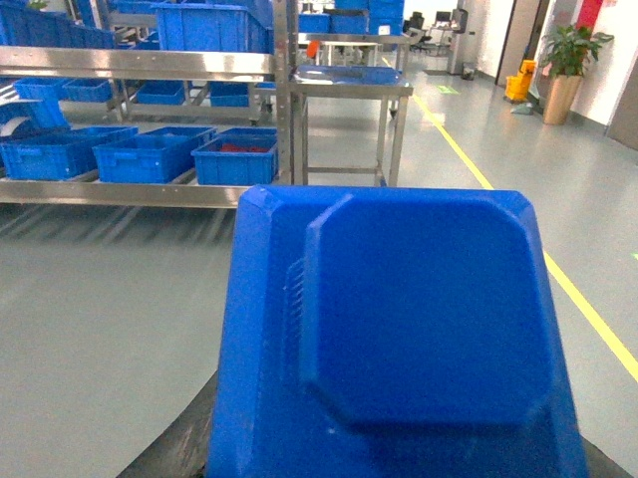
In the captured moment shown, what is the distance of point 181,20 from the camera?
1.483 meters

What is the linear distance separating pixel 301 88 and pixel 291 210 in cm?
184.6

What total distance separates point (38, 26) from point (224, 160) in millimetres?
919

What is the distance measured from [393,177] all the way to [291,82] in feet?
2.186

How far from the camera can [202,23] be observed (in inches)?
58.57

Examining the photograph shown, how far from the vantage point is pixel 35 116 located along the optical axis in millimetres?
2276

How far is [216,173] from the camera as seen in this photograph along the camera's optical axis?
5.962 ft

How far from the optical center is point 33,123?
88.62 inches

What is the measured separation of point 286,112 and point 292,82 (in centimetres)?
14.9

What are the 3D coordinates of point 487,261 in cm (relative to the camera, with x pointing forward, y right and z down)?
(6.2, 2.5, 0.2)

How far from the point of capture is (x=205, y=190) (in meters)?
1.822

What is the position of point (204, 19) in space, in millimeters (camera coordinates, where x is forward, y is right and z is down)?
(1483, -456, -856)

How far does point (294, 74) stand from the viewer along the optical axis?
201.0 centimetres

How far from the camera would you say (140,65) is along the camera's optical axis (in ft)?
5.016

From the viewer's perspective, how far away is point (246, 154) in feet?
5.796

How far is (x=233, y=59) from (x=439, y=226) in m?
1.668

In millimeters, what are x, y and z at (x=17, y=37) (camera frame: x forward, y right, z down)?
(1564, -1208, -829)

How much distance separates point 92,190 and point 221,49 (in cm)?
88.5
